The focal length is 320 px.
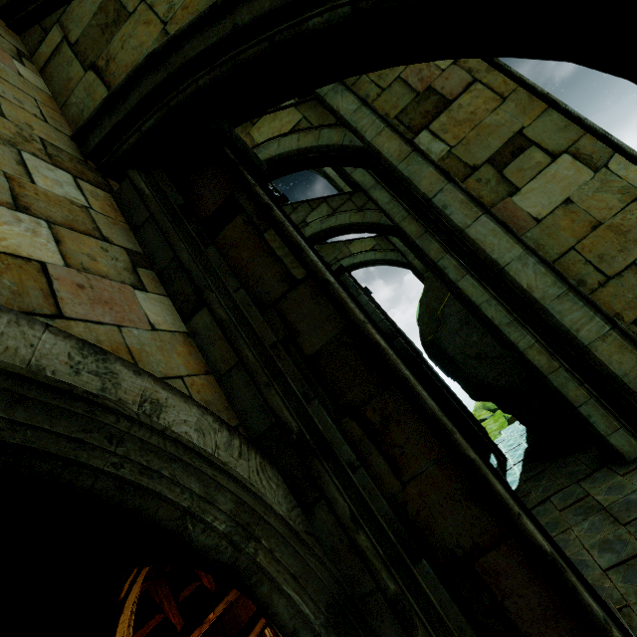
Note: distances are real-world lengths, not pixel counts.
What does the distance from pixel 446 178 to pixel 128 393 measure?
615 centimetres

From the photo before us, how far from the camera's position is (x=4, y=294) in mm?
1406

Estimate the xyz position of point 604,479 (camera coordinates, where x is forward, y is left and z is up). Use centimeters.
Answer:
(770, -691, -388)

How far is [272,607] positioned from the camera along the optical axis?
1555 mm

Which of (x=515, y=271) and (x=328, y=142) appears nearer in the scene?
(x=515, y=271)

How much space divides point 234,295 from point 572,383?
943cm

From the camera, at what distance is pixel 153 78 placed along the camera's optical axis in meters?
2.69

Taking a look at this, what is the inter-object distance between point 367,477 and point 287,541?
562mm

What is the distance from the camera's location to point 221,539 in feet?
5.07

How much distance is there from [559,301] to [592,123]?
3033 millimetres

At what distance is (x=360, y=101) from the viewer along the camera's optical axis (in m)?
6.67

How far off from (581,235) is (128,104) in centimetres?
623

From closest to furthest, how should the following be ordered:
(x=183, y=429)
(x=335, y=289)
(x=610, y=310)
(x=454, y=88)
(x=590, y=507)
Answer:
(x=183, y=429) → (x=335, y=289) → (x=610, y=310) → (x=454, y=88) → (x=590, y=507)

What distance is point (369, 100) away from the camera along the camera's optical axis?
662 cm

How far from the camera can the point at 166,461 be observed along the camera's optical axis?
4.86ft

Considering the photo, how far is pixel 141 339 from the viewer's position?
1886 mm

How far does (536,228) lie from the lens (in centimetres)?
524

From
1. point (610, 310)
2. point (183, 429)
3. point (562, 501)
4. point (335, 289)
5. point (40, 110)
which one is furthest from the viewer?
point (562, 501)

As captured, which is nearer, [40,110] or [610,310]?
[40,110]

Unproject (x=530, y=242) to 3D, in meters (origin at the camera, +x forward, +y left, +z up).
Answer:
(5.26, -3.49, 1.26)

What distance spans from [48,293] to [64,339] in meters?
0.36

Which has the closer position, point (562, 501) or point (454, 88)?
point (454, 88)

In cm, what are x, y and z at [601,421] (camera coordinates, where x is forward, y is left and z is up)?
(790, -703, -256)
